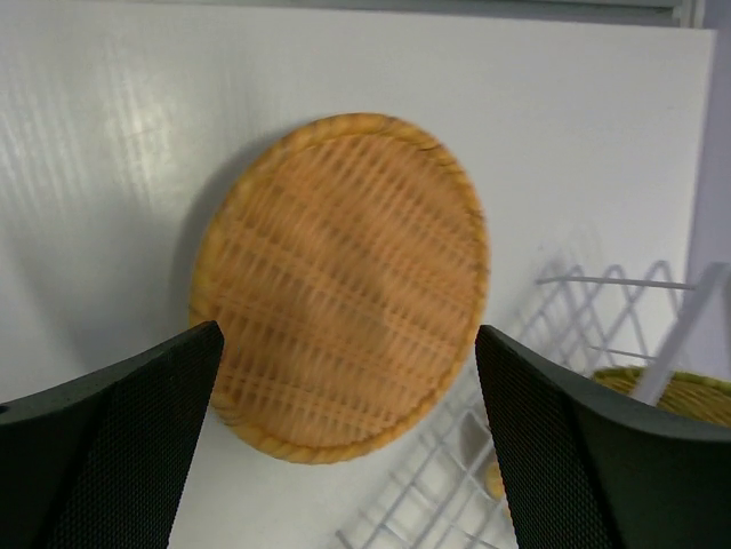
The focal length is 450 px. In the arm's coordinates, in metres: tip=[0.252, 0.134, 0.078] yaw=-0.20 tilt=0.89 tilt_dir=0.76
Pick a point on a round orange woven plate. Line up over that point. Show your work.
Round orange woven plate: at (344, 287)
Spot straight below the gripper: (268, 293)
Offset right in the image ≈ 0.039 m
Offset up in the image ≈ -0.001 m
Image right, in the arm's axes = (cos(yaw), sin(yaw)) = (cos(-0.20), sin(-0.20)) = (0.980, -0.199)
Image up, in the arm's axes = (-sin(yaw), cos(yaw)) = (0.199, 0.980)
Move = offset right × image right + offset up × image up = 0.039 × (0.980, -0.199) + (-0.001) × (0.199, 0.980) = (0.038, -0.009) m
Target = tip + move = (0.252, 0.134) + (0.038, -0.009) = (0.290, 0.125) m
Length of the move = √(0.038² + (-0.009)²) = 0.039 m
Lined up already (within 0.02 m)? 0.039 ≥ 0.02, so no
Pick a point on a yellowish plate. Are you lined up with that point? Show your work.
Yellowish plate: at (676, 395)
Spot straight below the gripper: (268, 293)
Offset right in the image ≈ 0.240 m
Offset up in the image ≈ -0.081 m
Image right, in the arm's axes = (cos(yaw), sin(yaw)) = (cos(-0.20), sin(-0.20)) = (0.980, -0.199)
Image up, in the arm's axes = (-sin(yaw), cos(yaw)) = (0.199, 0.980)
Move = offset right × image right + offset up × image up = 0.240 × (0.980, -0.199) + (-0.081) × (0.199, 0.980) = (0.219, -0.127) m
Target = tip + move = (0.252, 0.134) + (0.219, -0.127) = (0.471, 0.007) m
Length of the move = √(0.219² + (-0.127)²) = 0.253 m
Lined up (within 0.02 m)? 0.253 ≥ 0.02, so no
